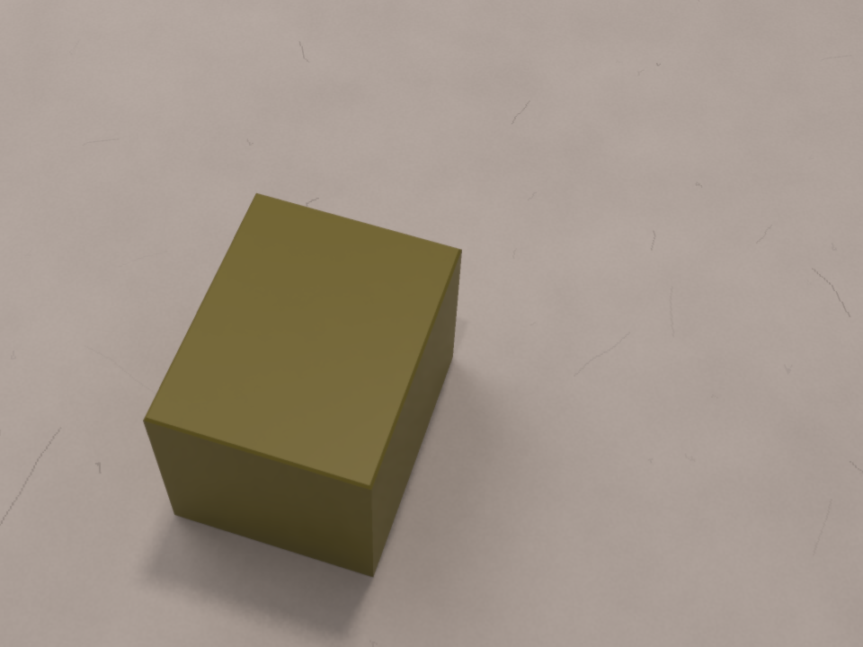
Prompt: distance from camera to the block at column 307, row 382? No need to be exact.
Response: The block at column 307, row 382 sits about 25 cm away.

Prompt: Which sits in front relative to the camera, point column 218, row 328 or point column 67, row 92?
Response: It looks like point column 218, row 328 is nearer.

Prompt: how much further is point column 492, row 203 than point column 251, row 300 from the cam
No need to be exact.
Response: Point column 492, row 203 is 7 cm farther back.

